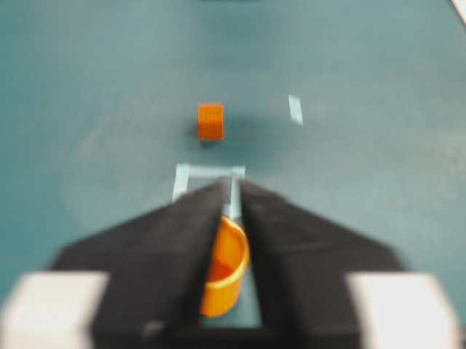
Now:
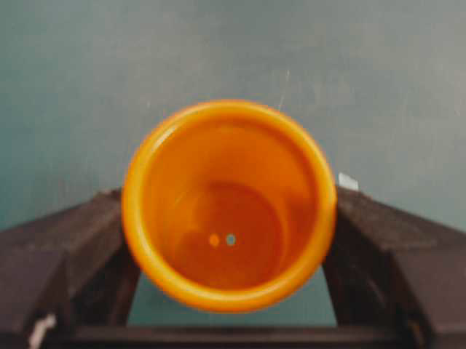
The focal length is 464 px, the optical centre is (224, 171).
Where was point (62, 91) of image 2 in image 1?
[130, 71]
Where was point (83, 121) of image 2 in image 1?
[142, 82]
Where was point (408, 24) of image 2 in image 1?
[323, 41]
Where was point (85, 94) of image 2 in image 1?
[143, 72]
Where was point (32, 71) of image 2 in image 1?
[113, 63]
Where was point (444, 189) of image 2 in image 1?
[340, 107]
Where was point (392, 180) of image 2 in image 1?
[312, 104]
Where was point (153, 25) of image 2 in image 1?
[179, 43]
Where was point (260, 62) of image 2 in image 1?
[239, 58]
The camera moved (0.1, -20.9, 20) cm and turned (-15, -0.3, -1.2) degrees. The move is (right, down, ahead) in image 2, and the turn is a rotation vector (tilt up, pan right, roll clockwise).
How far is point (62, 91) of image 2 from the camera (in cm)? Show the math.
In image 1: (130, 71)
Lens distortion: small
Corrected for the turn = (130, 71) rotated by (15, 0.3, 1.2) degrees = (127, -69)
Shift in y = -69 − 91 = -160 px
Pixels from centre = -69 − 171 = -240 px
Depth = (focal length × move down − pixels from centre × move ahead) ÷ shift = (464 × (-20.9) − (-240) × 20) ÷ (-160) = (-9697.6 − (-4800)) ÷ (-160) = -4897.6 ÷ (-160) = 30.6 cm
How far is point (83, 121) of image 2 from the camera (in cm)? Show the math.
In image 1: (142, 82)
Lens distortion: small
Corrected for the turn = (142, 82) rotated by (15, 0.3, 1.2) degrees = (141, -56)
Shift in y = -56 − 121 = -177 px
Pixels from centre = -56 − 171 = -227 px
Depth = (focal length × move down − pixels from centre × move ahead) ÷ shift = (464 × (-20.9) − (-227) × 20) ÷ (-177) = (-9697.6 − (-4540)) ÷ (-177) = -5157.6 ÷ (-177) = 29.1 cm
